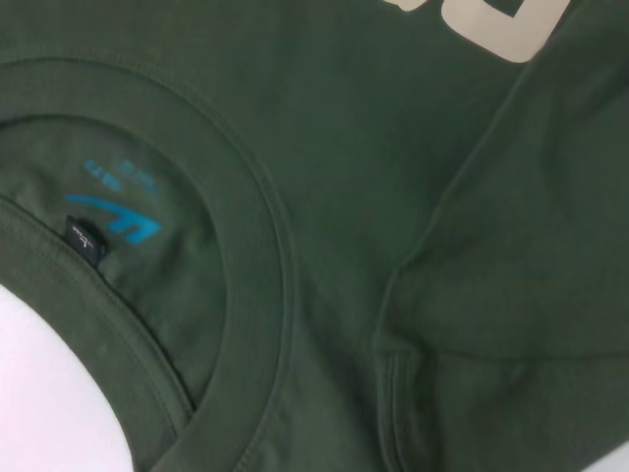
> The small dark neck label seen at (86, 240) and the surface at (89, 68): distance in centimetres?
6.1 cm
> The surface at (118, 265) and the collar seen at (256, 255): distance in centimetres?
5.0 cm
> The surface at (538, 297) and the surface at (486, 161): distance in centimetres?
4.7 cm
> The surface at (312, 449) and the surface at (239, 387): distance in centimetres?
3.2 cm
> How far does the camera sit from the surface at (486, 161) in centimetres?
18.7 cm
